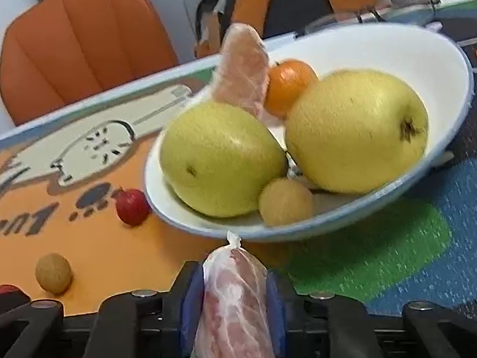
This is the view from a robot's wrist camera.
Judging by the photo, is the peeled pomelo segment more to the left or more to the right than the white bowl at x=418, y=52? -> left
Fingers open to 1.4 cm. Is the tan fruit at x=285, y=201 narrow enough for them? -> nope
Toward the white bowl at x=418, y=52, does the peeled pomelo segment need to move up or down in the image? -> up
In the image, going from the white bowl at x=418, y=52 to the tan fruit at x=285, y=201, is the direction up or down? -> down
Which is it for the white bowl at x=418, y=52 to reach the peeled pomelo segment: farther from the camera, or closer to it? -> closer
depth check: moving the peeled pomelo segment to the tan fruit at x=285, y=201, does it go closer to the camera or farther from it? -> farther
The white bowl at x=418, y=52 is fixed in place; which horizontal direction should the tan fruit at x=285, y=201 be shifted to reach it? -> right
